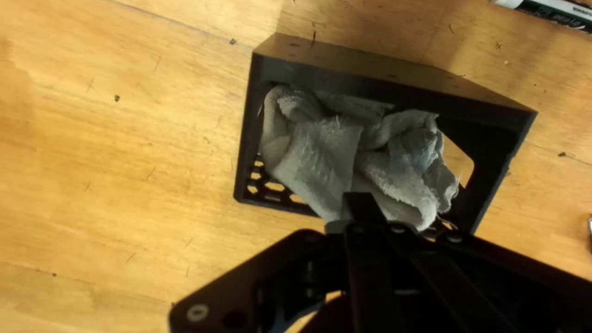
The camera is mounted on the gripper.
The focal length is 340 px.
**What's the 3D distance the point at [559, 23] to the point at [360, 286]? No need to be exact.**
about 28 centimetres

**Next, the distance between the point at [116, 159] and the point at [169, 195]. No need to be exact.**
about 6 centimetres

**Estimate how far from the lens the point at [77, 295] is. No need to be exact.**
about 39 centimetres

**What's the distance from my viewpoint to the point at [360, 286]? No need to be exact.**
about 8 centimetres

